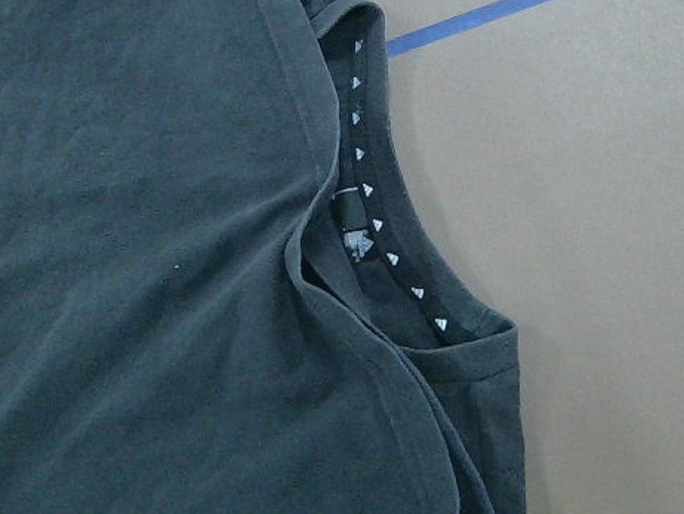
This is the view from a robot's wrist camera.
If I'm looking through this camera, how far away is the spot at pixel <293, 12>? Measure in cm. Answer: roughly 35.7 cm
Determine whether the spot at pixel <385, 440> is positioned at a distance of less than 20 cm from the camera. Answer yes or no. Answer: no
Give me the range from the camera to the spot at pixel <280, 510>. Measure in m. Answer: roughly 0.307 m
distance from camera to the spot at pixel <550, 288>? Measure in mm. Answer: roughly 298 mm
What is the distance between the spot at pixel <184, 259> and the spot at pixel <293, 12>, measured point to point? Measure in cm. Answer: roughly 14.0 cm
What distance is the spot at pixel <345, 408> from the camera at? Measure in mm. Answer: roughly 300 mm
